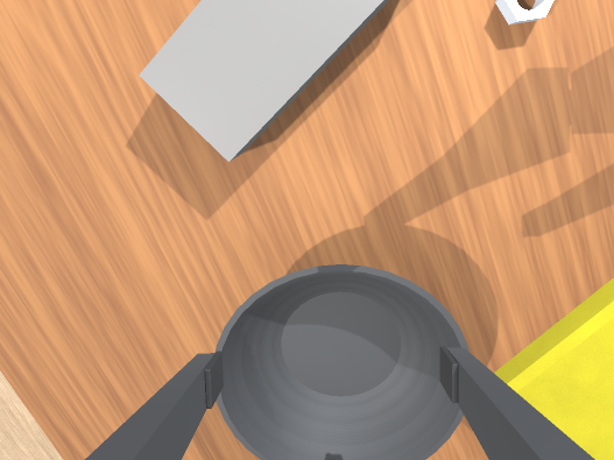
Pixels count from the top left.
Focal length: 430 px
Between the bowl @ (339, 374) and the block @ (270, 34), the one lying at greater depth is the bowl.
Depth-wise, the point at (284, 331) exceeds the point at (498, 157) by 32 mm.
The scene depth at the point at (542, 196) is 205 mm.
Comparing the point at (409, 149) with the point at (309, 407), the nearer to the camera is the point at (409, 149).
